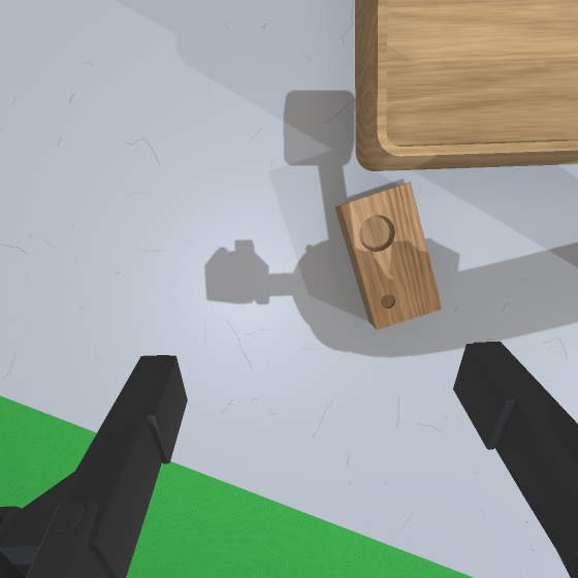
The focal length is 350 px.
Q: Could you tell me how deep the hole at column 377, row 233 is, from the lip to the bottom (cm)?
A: 1.1 centimetres
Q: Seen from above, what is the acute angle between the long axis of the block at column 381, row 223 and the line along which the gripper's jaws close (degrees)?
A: 74 degrees
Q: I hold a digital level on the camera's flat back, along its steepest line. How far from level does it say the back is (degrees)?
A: 10 degrees
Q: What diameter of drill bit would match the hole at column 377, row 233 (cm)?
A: 2.3 centimetres
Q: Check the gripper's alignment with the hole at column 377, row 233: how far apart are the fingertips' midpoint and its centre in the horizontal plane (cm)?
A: 6.5 centimetres
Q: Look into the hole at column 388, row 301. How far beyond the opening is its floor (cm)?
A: 0.5 centimetres
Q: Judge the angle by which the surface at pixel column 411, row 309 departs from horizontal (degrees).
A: 0 degrees
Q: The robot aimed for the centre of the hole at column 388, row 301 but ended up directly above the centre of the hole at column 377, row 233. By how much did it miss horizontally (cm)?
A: 4.5 centimetres
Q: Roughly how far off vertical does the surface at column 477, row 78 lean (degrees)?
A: 90 degrees
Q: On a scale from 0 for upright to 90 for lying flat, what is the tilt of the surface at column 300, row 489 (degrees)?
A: 90 degrees
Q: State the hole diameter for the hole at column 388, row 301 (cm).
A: 1.0 centimetres
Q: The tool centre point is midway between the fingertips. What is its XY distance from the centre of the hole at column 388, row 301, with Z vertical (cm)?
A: 6.0 centimetres
